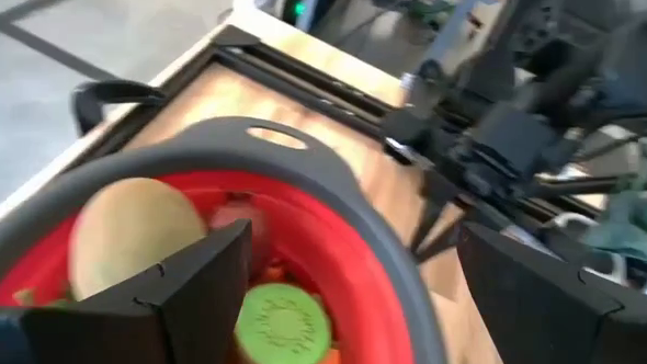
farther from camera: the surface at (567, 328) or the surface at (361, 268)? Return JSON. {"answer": "surface at (361, 268)"}
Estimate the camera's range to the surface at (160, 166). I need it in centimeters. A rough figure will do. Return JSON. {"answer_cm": 18}
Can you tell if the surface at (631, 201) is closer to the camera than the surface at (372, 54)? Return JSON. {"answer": true}
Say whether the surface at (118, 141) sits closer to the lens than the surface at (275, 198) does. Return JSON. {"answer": false}
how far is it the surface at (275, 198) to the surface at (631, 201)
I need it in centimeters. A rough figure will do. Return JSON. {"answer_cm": 41}
